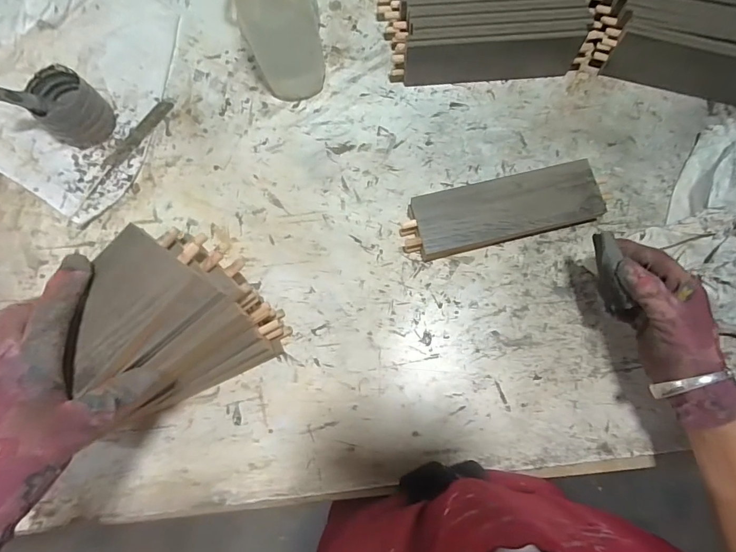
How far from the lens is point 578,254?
455mm

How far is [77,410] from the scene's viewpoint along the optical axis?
28.2 cm

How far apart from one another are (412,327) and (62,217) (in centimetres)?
41.2

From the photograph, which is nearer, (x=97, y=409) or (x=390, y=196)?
(x=97, y=409)

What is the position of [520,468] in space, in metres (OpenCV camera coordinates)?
(0.154, 0.193, 0.406)

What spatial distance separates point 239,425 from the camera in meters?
0.435

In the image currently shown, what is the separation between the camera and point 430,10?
46.5 cm

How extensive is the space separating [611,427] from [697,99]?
0.432m

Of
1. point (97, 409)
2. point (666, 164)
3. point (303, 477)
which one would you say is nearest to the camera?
point (97, 409)

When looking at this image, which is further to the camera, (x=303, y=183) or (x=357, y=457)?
(x=303, y=183)

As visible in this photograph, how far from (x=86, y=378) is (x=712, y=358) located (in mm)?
460

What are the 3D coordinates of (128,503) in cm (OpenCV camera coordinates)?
(-23.1, 22.2, 42.7)

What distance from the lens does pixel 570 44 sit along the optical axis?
0.470 metres

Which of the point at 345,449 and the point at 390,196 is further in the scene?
the point at 390,196

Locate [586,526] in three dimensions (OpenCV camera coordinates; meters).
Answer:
(0.136, 0.156, 0.248)

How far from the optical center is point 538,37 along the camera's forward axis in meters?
0.456

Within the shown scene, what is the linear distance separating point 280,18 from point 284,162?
149 mm

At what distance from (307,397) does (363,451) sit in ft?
0.256

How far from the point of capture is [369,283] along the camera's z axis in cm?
46.2

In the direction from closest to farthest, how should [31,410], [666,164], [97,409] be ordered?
[31,410] → [97,409] → [666,164]

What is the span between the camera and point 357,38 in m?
0.540

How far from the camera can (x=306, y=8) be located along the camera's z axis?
1.344 ft

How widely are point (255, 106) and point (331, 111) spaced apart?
9.3 centimetres
